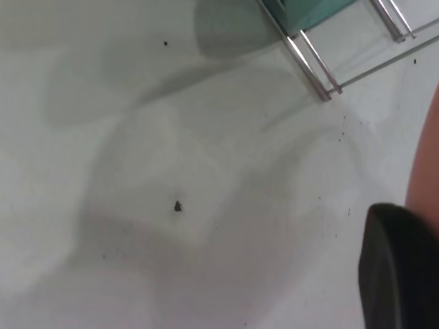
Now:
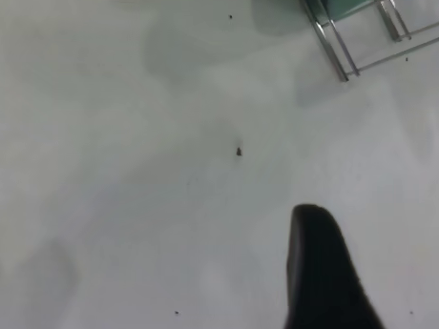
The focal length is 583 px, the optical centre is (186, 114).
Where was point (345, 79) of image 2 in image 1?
[327, 98]
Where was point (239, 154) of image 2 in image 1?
[178, 210]
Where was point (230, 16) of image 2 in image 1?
[165, 43]
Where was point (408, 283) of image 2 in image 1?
out of view
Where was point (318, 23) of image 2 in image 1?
[287, 35]
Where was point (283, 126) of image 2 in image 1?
[243, 166]
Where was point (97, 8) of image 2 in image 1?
out of view
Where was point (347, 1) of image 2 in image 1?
[302, 12]
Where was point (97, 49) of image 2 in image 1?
out of view
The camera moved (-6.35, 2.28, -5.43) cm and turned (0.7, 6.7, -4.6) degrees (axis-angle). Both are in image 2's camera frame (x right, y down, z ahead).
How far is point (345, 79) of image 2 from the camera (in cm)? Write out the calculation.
Same point in image 1: (327, 98)
Lens distortion: small
Without the rotation = (327, 98) rotated by (-0.7, -6.7, 4.6) degrees = (257, 114)
Shift in x = 257 − 345 = -88 px
Pixels from centre = 257 − 186 = 71 px
Depth = (focal length × move right − pixels from centre × move ahead) ÷ shift = (583 × (-6.35) − 71 × (-5.43)) ÷ (-88) = (-3702.05 − (-385.53)) ÷ (-88) = -3316.52 ÷ (-88) = 37.7 cm
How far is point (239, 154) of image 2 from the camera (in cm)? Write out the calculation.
Same point in image 1: (178, 210)
Lens distortion: small
Without the rotation = (178, 210) rotated by (-0.7, -6.7, 4.6) degrees = (101, 215)
Shift in x = 101 − 239 = -138 px
Pixels from centre = 101 − 186 = -85 px
Depth = (focal length × move right − pixels from centre × move ahead) ÷ shift = (583 × (-6.35) − (-85) × (-5.43)) ÷ (-138) = (-3702.05 − 461.55) ÷ (-138) = -4163.6 ÷ (-138) = 30.2 cm
